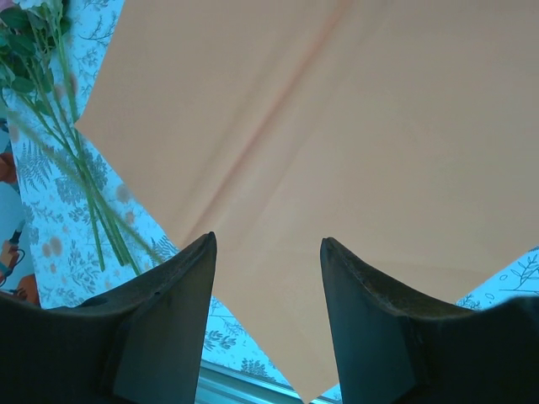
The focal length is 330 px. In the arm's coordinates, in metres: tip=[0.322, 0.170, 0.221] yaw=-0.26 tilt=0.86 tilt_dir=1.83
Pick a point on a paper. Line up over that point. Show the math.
Paper: pixel (278, 125)
Going straight down, the gripper lands at: (375, 194)
Gap right in the picture ≈ -0.107 m
Gap up in the picture ≈ 0.070 m
Picture right, in the arm's axes = (cos(yaw), sin(yaw)) = (cos(-0.26), sin(-0.26)) = (0.966, -0.257)
Picture up, in the arm's axes = (-sin(yaw), cos(yaw)) = (0.257, 0.966)
Move = gap right × picture right + gap up × picture up = -0.107 × (0.966, -0.257) + 0.070 × (0.257, 0.966) = (-0.085, 0.095) m
Goal = tip + move = (0.322, 0.170) + (-0.085, 0.095) = (0.237, 0.265) m
Distance to move = √((-0.085)² + 0.095²) = 0.127 m
Lined up already (within 0.02 m)? 0.127 ≥ 0.02, so no
